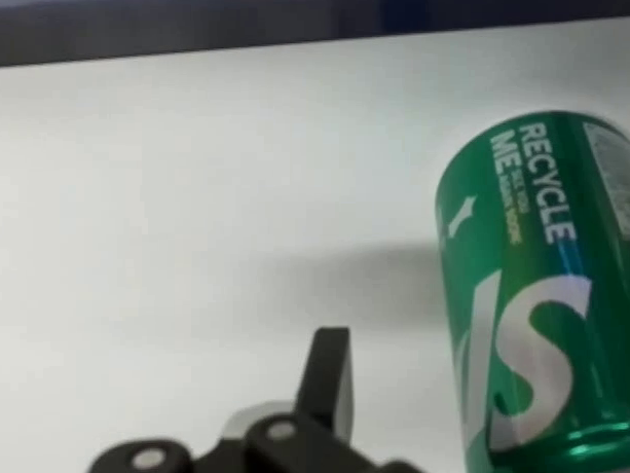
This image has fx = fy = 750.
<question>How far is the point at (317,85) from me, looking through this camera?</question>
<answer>18.6 cm.</answer>
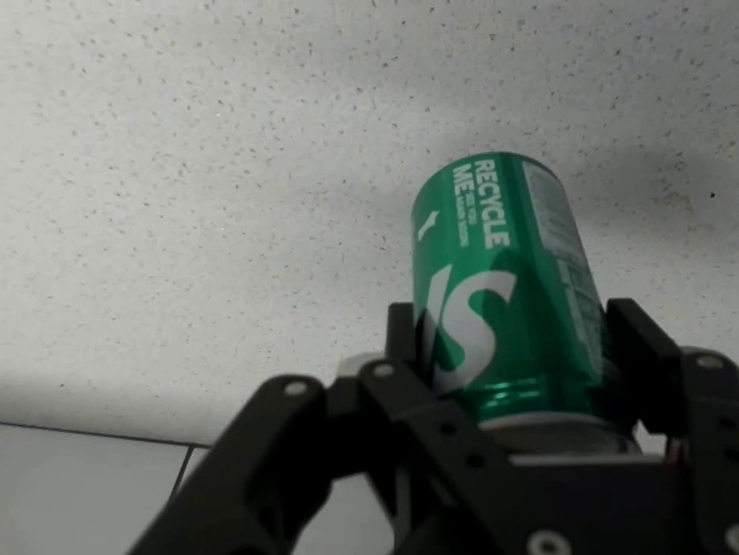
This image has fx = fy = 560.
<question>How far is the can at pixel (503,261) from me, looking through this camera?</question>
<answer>15.0 cm.</answer>
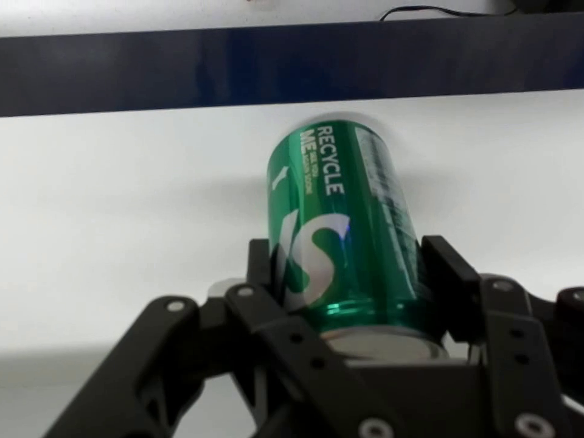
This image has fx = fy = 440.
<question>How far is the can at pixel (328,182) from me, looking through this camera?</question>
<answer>16.2 cm.</answer>
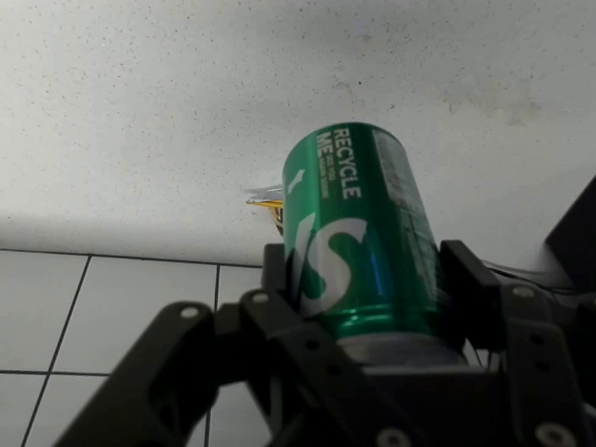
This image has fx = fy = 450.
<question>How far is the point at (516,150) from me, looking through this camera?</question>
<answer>63.5 cm.</answer>
